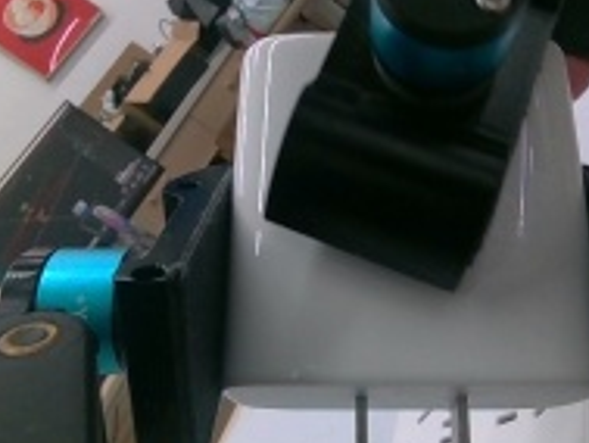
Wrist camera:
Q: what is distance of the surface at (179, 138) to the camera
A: The camera is separated from the surface at (179, 138) by 109.3 inches.
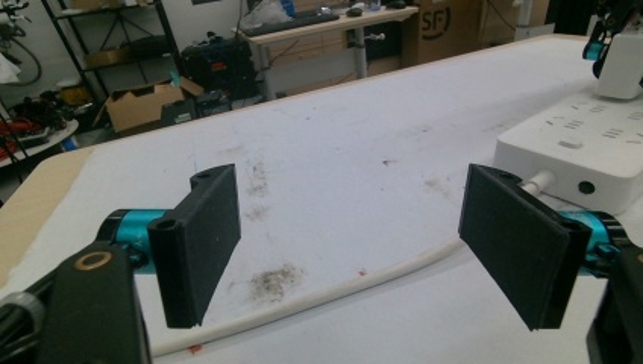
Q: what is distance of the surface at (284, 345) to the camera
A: The camera is separated from the surface at (284, 345) by 6.5 inches.
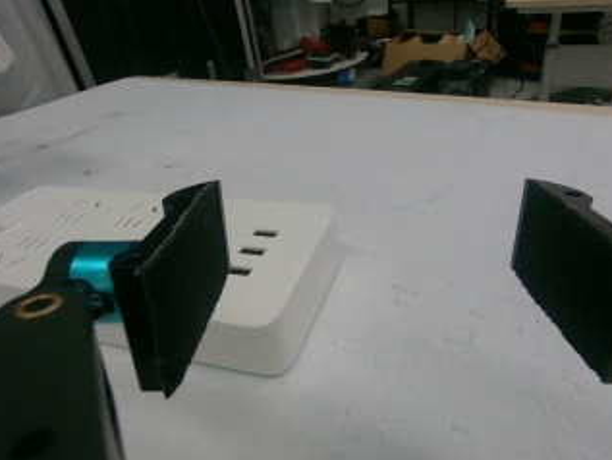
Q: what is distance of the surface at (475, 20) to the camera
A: The camera is separated from the surface at (475, 20) by 105.9 inches.
